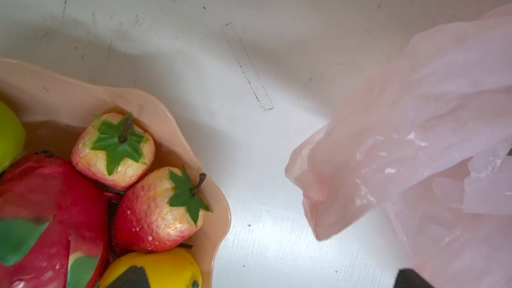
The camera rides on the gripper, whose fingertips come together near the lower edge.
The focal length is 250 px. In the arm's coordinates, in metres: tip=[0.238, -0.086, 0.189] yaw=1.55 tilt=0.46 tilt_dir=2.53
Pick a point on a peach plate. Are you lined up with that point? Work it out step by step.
Peach plate: at (218, 224)
Spot straight below the gripper: (227, 174)
Offset right in the picture ≈ -0.012 m
Offset up in the picture ≈ -0.025 m
Picture right, in the arm's axes = (cos(yaw), sin(yaw)) = (cos(1.55), sin(1.55)) = (0.021, 1.000)
Picture up, in the arm's axes = (-sin(yaw), cos(yaw)) = (-1.000, 0.021)
Move = offset right * picture right + offset up * picture up = -0.012 * (0.021, 1.000) + (-0.025) * (-1.000, 0.021) = (0.025, -0.013) m
New position = tip + move = (0.238, -0.086) + (0.025, -0.013) = (0.263, -0.099) m
Length of the move = sqrt(0.025^2 + (-0.013)^2) = 0.028 m
Lined up (within 0.02 m)? 0.028 >= 0.02, so no
